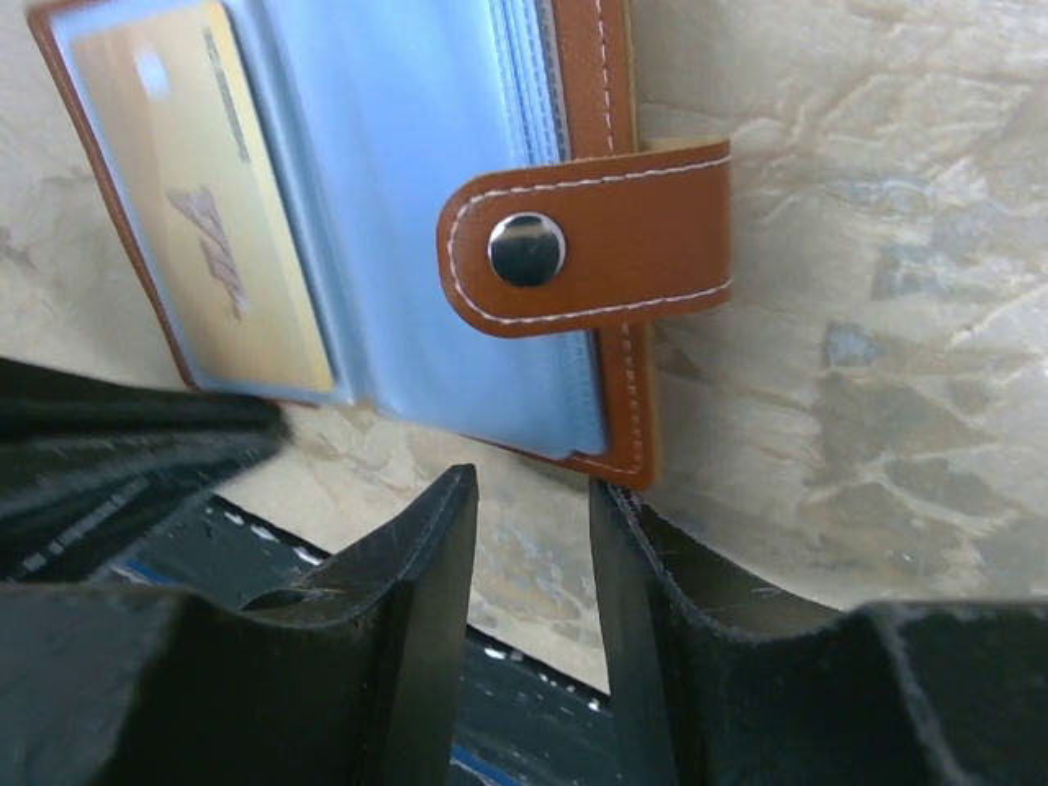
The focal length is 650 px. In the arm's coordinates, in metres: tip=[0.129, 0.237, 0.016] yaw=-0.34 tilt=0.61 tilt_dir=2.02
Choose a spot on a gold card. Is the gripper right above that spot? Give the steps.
Gold card: at (205, 231)
Spot straight below the gripper: (546, 463)
Gap right in the picture ≈ -0.083 m
Gap up in the picture ≈ 0.051 m
Picture right, in the arm's axes = (cos(yaw), sin(yaw)) = (cos(-0.34), sin(-0.34)) = (0.943, -0.333)
Picture up, in the arm's axes = (-sin(yaw), cos(yaw)) = (0.333, 0.943)
Move = gap right × picture right + gap up × picture up = -0.083 × (0.943, -0.333) + 0.051 × (0.333, 0.943) = (-0.061, 0.076) m
New position = tip + move = (0.129, 0.237) + (-0.061, 0.076) = (0.068, 0.313) m
Length of the move = √((-0.061)² + 0.076²) = 0.097 m
Lined up (within 0.02 m)? 0.097 ≥ 0.02, so no
